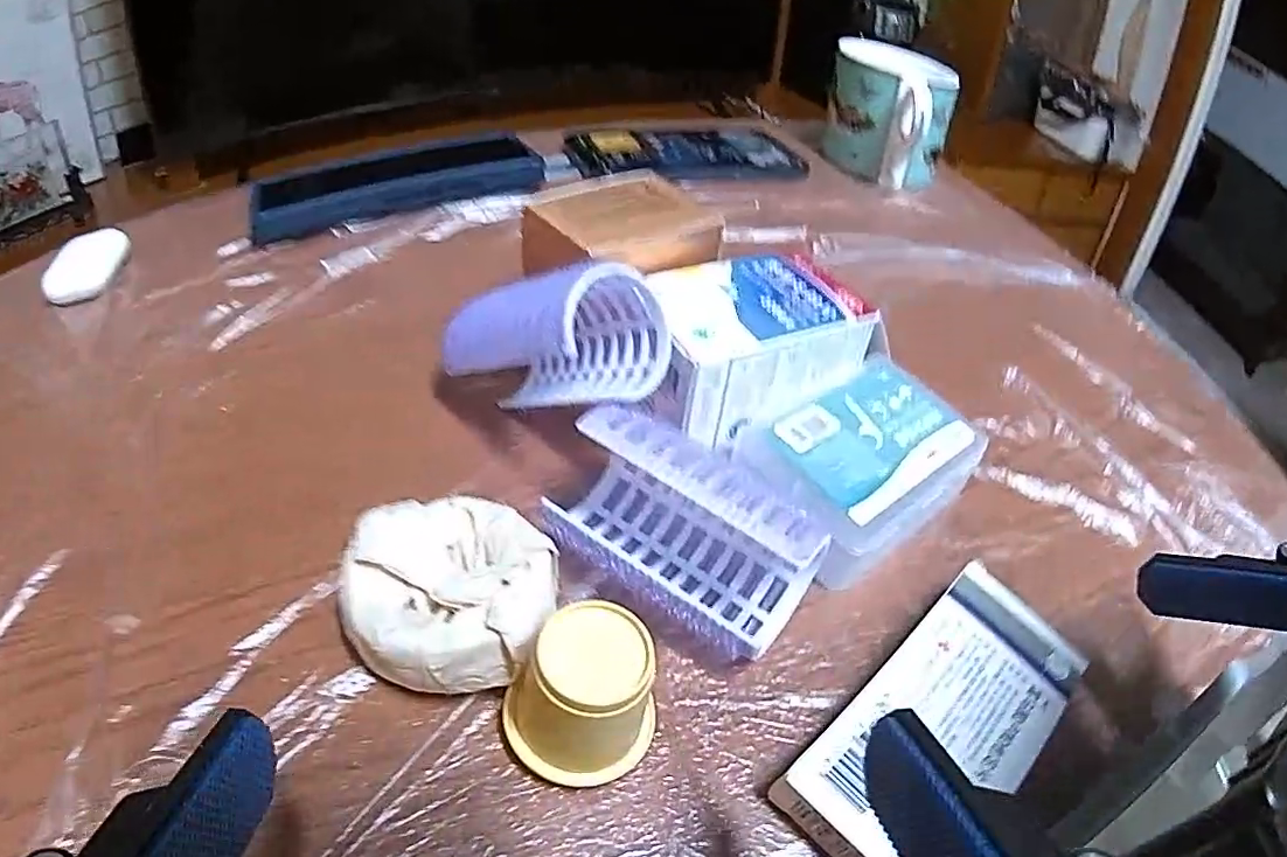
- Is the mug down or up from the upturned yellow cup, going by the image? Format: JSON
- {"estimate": "up"}
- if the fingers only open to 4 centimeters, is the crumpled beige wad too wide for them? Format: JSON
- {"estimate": true}
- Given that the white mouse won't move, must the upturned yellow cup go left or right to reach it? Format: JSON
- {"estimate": "left"}
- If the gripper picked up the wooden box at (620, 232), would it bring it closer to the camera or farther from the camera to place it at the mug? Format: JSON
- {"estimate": "farther"}
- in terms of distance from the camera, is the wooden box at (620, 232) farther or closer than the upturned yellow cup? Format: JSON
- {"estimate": "farther"}
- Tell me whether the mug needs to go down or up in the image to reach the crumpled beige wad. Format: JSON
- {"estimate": "down"}
